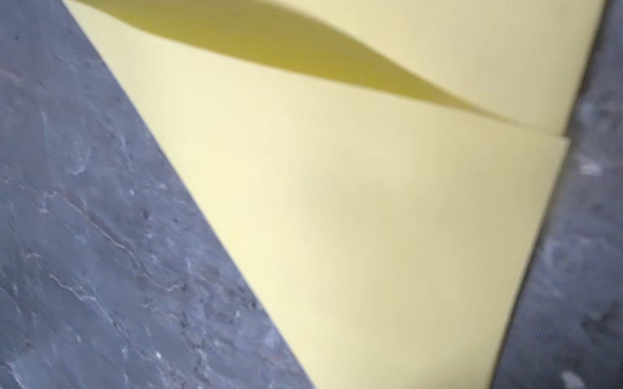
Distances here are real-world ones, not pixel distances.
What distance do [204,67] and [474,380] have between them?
78 mm

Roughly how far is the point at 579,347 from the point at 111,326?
5.86 inches

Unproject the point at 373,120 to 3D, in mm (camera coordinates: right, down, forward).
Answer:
(11, -11, 72)

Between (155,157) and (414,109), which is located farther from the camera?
(155,157)

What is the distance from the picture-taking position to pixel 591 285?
0.058m

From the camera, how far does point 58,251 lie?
0.171 meters

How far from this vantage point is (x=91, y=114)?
0.134m

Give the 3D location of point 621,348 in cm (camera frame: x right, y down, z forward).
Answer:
(4.7, 2.2, 5.7)

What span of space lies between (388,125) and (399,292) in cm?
2.9

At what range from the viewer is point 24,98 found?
15.6 cm

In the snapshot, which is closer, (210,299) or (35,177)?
(210,299)

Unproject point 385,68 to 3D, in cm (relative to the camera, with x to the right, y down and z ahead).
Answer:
(1.2, -1.8, 6.8)

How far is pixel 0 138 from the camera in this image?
0.575ft

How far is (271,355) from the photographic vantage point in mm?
111

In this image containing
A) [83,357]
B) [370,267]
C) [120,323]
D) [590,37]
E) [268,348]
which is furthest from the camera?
[83,357]

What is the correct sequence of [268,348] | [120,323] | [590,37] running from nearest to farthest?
[590,37], [268,348], [120,323]

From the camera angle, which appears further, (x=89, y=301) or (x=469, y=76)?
(x=89, y=301)

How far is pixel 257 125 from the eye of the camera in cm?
8.9

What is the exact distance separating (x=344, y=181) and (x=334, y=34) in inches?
0.92

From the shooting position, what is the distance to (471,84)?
2.42 inches

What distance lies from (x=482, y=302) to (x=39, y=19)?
0.448 ft

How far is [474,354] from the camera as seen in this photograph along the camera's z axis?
0.073 metres

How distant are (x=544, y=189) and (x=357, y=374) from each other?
55 mm
